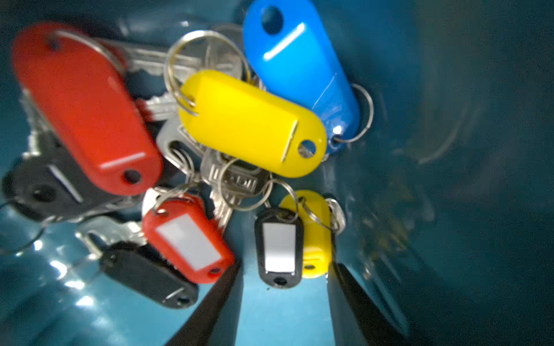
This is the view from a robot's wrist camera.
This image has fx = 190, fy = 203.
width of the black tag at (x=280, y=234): 2cm
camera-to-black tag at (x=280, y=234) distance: 8cm
